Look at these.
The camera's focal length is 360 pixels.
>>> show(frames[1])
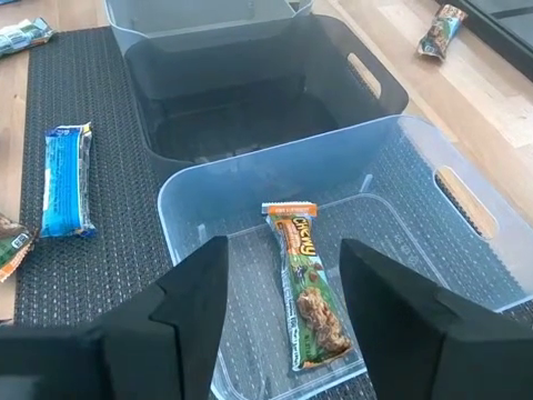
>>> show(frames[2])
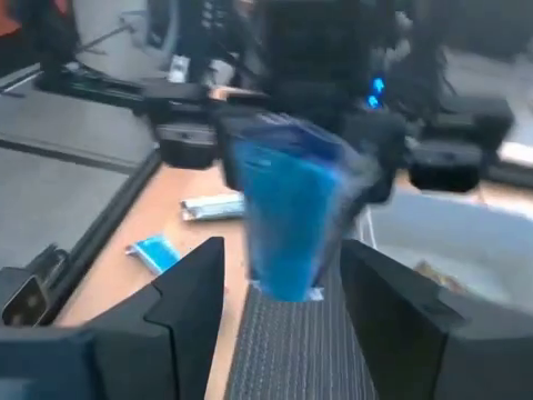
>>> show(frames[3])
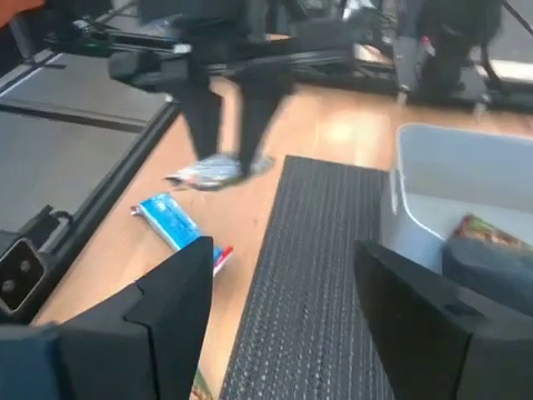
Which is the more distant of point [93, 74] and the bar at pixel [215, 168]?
Point [93, 74], I'd say.
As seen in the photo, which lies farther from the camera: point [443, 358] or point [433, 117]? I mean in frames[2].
The farther one is point [433, 117].
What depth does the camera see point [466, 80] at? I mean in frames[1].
That's 436 millimeters.
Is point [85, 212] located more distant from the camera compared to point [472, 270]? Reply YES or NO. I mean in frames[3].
YES.
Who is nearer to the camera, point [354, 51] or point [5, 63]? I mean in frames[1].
Point [354, 51], it seems.
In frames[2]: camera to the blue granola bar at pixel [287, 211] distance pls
It's 107 millimeters away.
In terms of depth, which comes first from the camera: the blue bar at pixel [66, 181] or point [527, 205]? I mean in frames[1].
The blue bar at pixel [66, 181], by the look of it.
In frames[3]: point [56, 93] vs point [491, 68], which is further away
Point [56, 93], by depth.
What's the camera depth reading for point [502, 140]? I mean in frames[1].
That's 378 millimeters.
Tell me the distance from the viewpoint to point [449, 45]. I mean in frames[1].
It's roughly 479 millimeters from the lens.
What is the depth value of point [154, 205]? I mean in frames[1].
About 297 millimeters from the camera.
